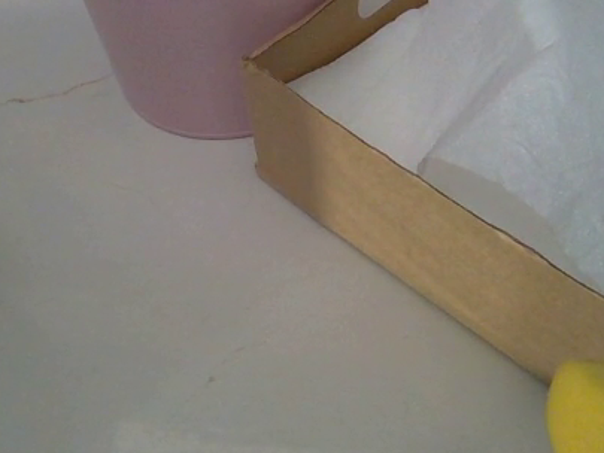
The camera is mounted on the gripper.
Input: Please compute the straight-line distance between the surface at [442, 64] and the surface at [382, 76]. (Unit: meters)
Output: Somewhere around 0.019 meters.
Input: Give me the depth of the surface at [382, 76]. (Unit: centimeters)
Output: It's roughly 19.4 centimeters from the lens.
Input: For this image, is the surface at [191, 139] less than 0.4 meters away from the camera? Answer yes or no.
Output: Yes
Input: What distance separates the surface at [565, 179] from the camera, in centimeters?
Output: It's 14.6 centimeters away.
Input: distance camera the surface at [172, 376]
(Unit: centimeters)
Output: I'd say 17.3 centimeters.
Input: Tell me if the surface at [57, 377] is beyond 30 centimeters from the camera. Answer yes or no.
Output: No
